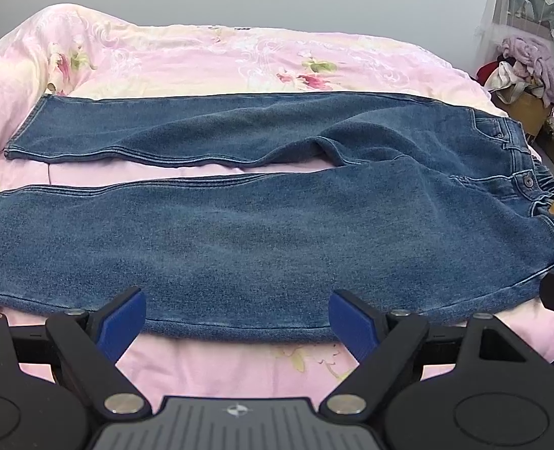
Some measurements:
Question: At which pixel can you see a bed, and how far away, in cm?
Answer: x=184, y=69, 71.8 centimeters

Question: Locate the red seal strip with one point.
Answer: No red seal strip visible

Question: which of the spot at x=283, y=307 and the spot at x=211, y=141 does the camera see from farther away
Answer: The spot at x=211, y=141

